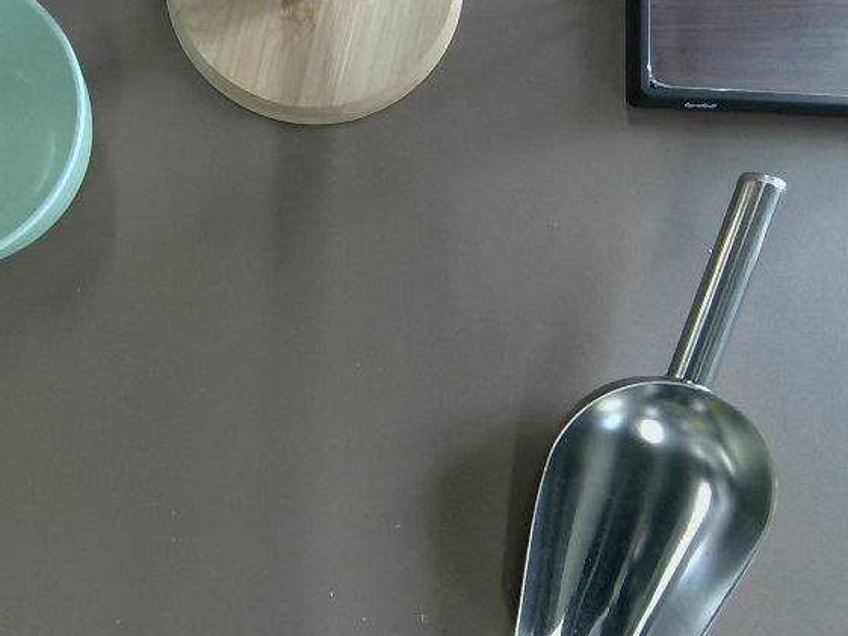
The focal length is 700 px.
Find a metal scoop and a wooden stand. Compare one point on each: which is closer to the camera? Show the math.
Metal scoop: at (655, 503), depth: about 31.1 cm
Wooden stand: at (315, 26), depth: about 34.6 cm
Comparison: 31.1 < 34.6
Closer to the camera: metal scoop
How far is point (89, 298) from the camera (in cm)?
34.0
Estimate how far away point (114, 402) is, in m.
0.334
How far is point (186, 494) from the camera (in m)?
0.330
